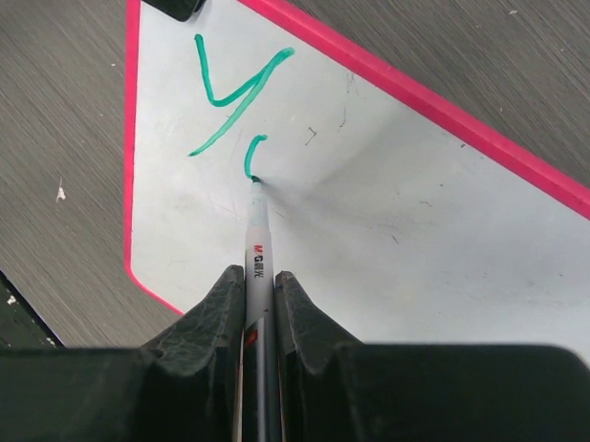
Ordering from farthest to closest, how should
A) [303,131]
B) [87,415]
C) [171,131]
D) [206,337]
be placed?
[171,131]
[303,131]
[206,337]
[87,415]

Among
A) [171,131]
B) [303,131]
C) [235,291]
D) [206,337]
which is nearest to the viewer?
[206,337]

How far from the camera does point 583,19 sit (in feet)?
1.11

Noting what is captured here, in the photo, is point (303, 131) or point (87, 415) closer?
point (87, 415)

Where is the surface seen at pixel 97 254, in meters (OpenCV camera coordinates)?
(-0.185, 0.031, 0.374)

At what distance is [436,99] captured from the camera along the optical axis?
129 mm

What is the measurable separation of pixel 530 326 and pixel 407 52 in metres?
0.25

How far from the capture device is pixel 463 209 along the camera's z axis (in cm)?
15.1

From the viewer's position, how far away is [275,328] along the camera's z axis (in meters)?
0.11

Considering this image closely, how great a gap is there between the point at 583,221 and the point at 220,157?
13.7cm

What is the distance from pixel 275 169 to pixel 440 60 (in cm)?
24.0

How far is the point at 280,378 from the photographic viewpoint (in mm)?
92

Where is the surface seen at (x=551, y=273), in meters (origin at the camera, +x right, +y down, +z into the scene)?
(0.092, 0.019, 0.153)

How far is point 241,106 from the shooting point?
16.2cm

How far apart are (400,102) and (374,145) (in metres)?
0.02

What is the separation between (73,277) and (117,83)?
0.18 m

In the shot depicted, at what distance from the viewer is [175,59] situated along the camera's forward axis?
158 millimetres

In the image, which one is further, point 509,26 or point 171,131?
point 509,26

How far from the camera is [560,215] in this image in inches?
5.35

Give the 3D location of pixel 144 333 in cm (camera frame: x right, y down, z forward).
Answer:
(-14.1, 10.6, 37.7)

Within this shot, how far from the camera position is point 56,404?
0.098 ft

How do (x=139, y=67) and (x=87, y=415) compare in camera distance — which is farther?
(x=139, y=67)

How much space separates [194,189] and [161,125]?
0.123ft
